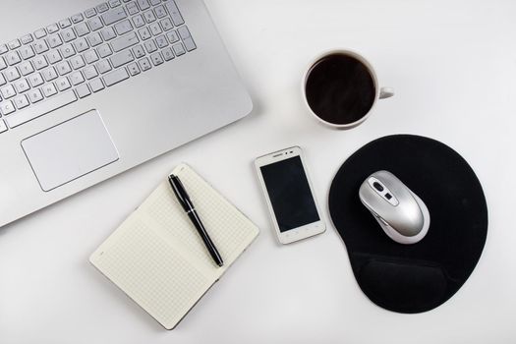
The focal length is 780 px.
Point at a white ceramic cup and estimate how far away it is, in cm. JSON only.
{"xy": [371, 70], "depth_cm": 99.0}
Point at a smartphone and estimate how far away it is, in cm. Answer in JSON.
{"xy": [289, 195], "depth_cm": 105.9}
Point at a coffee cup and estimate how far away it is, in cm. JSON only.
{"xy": [342, 88], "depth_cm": 100.5}
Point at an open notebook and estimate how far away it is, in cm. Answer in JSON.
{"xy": [172, 249], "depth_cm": 104.3}
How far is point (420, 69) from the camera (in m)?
1.08
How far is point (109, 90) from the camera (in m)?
1.03
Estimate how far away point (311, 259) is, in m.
1.06
